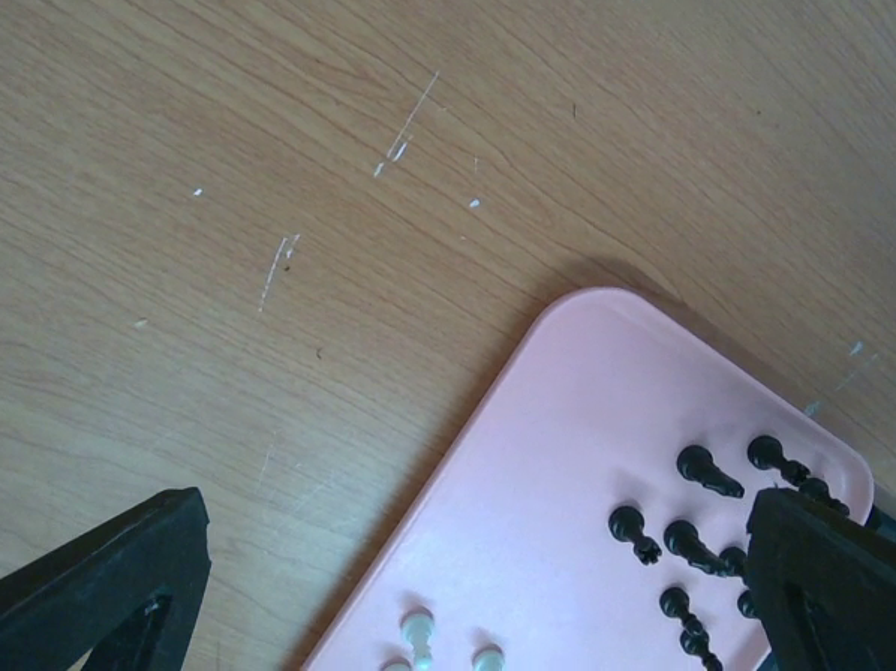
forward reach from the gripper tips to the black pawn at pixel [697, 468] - 14.9 cm.
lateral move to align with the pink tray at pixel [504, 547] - Right 1.3 cm.
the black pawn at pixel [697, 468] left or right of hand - Right.
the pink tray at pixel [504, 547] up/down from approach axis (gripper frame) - Down 14.4 cm.
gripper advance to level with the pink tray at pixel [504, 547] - 13.2 cm.
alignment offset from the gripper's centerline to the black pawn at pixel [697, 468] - Right 10.4 cm; down 11.1 cm.
